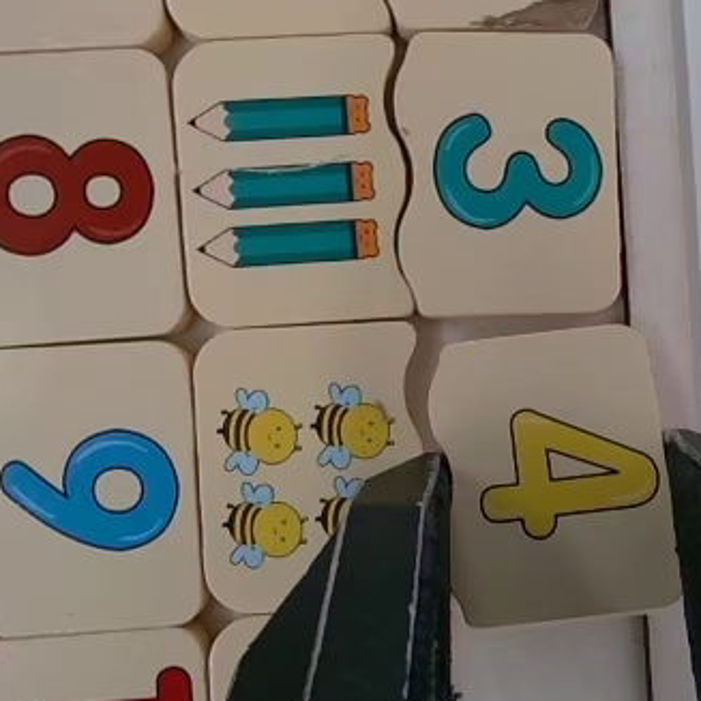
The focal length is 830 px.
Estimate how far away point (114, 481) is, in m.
0.10
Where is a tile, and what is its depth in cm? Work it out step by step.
Location: (290, 155)
Edge pixels: (283, 38), (302, 323)
Size in pixels = sqrt((302 - 283)^2 + (323 - 38)^2) = 286 px
Physical size: about 3.5 cm
Distance = focal length * physical size / size in pixels = 830 * 3.5 / 286 = 10.2 cm
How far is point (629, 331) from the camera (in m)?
0.10
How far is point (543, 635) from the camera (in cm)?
10.8
